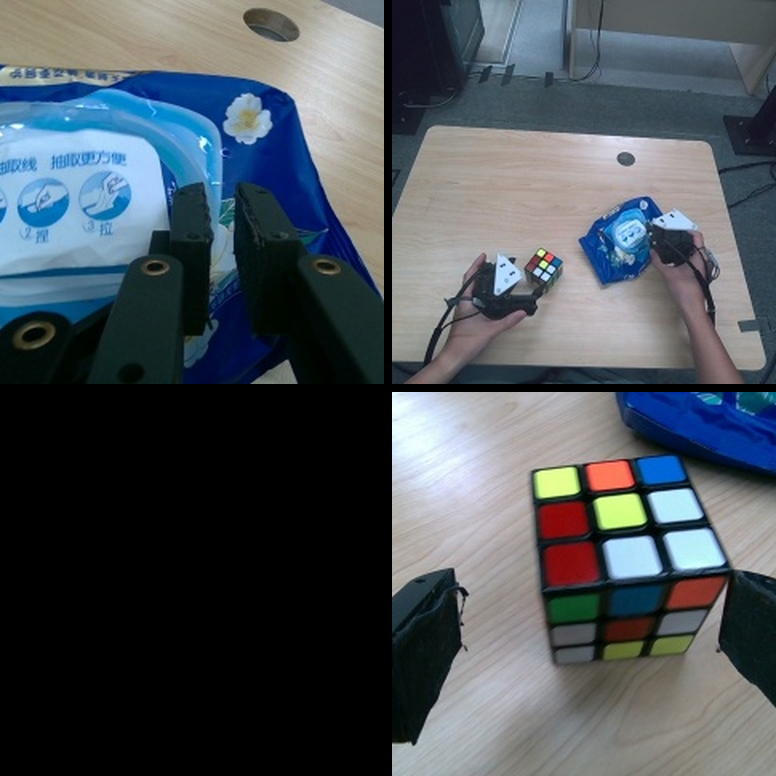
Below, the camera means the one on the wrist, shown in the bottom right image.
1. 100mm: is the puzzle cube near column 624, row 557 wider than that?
No.
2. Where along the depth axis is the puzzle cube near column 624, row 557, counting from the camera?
104mm.
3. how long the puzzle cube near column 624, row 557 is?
76mm.
